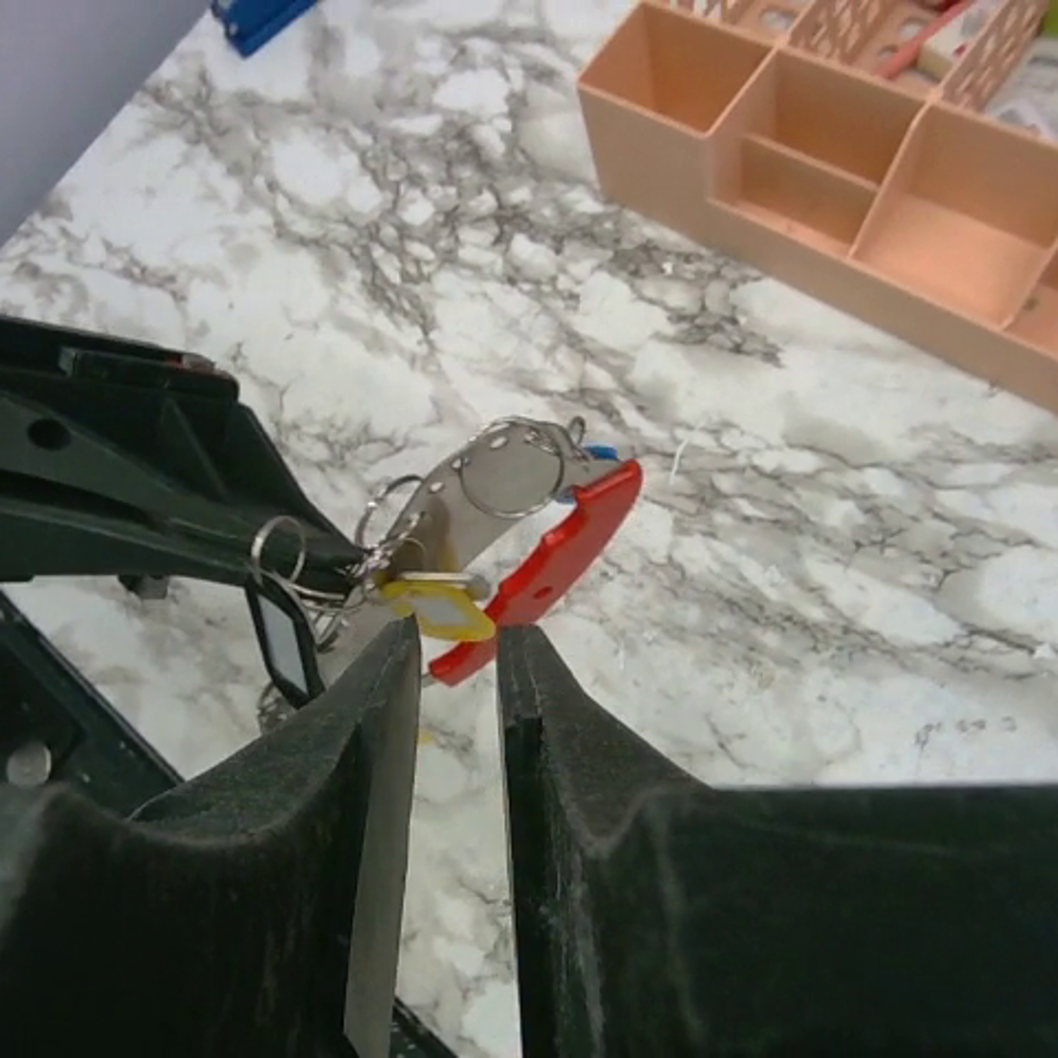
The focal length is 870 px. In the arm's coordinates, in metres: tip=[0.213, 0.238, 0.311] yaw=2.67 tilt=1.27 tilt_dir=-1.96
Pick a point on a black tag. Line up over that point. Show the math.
Black tag: at (281, 622)
Where the gripper would land: (637, 789)
Offset right in the picture ≈ -0.062 m
Offset up in the picture ≈ 0.022 m
Picture right, in the arm's axes = (cos(yaw), sin(yaw)) = (cos(2.67), sin(2.67)) = (-0.891, 0.454)
Picture up, in the arm's axes = (-sin(yaw), cos(yaw)) = (-0.454, -0.891)
Move = offset right × picture right + offset up × picture up = -0.062 × (-0.891, 0.454) + 0.022 × (-0.454, -0.891) = (0.045, -0.048) m
Target = tip + move = (0.213, 0.238) + (0.045, -0.048) = (0.258, 0.190) m
Distance to move = √(0.045² + (-0.048)²) = 0.066 m
Lined up to begin with (within 0.02 m)? 0.066 ≥ 0.02, so no
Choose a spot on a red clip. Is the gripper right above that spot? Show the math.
Red clip: at (578, 538)
Where the gripper would land: (637, 789)
Offset right in the picture ≈ 0.013 m (measured in the arm's xy plane; from this camera angle, the point appears left of the landing spot)
Offset up in the picture ≈ 0.041 m
Picture right, in the arm's axes = (cos(yaw), sin(yaw)) = (cos(2.67), sin(2.67)) = (-0.891, 0.454)
Picture up, in the arm's axes = (-sin(yaw), cos(yaw)) = (-0.454, -0.891)
Move = offset right × picture right + offset up × picture up = 0.013 × (-0.891, 0.454) + 0.041 × (-0.454, -0.891) = (-0.030, -0.031) m
Target = tip + move = (0.213, 0.238) + (-0.030, -0.031) = (0.183, 0.207) m
Distance to move = √((-0.030)² + (-0.031)²) = 0.043 m
Lined up (within 0.02 m)? 0.043 ≥ 0.02, so no
